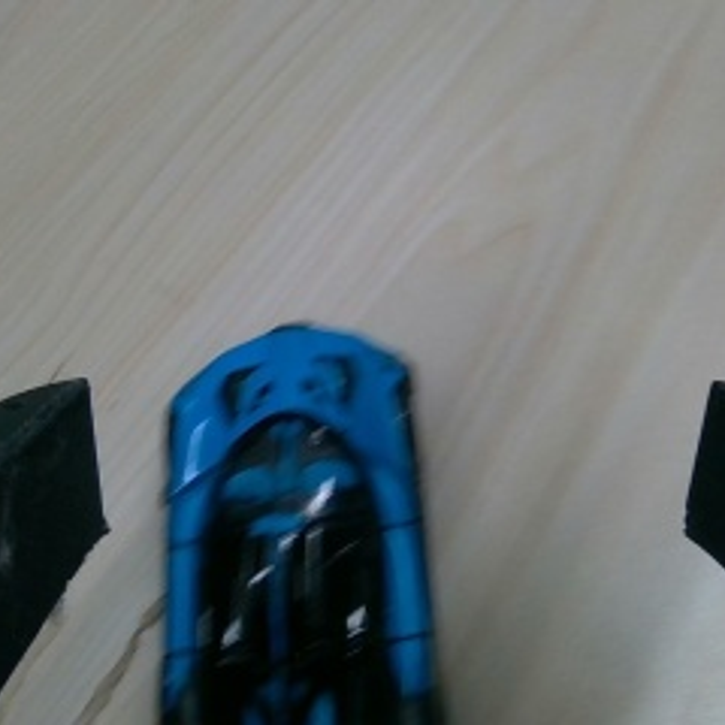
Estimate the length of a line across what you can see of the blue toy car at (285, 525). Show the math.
Physical size ≈ 6.1 cm
Edge pixels: (170, 525), (421, 525)
Size in the image = 421 − 170 = 251 px
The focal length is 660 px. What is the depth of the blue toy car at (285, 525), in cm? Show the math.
Distance = focal length × physical size / size in the image = 660 × 6.1 / 251 = 16.0 cm
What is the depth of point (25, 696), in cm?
18.1
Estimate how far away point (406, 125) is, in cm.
23.8
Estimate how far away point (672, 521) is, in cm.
16.5
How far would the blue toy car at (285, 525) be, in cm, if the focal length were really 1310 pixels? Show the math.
Distance = focal length × physical size / size in the image = 1310 × 6.1 / 251 = 31.8 cm
